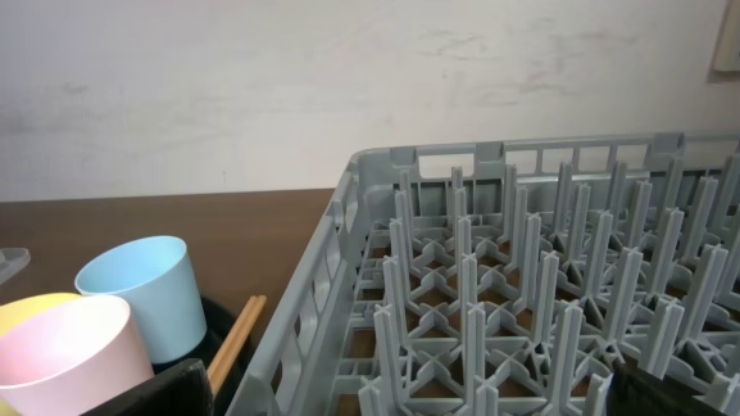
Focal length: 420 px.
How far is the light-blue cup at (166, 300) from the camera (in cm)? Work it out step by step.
Physical span ≈ 10.2 cm
Opposite edges: (113, 248), (203, 336)
Span in the image = sqrt((203 - 113)^2 + (336 - 248)^2) = 126 px
Depth = focal length * physical span / span in the image = 420 * 10.2 / 126 = 34.0 cm
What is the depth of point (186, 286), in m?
0.331
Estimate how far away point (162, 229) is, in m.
0.582
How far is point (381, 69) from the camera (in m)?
0.565
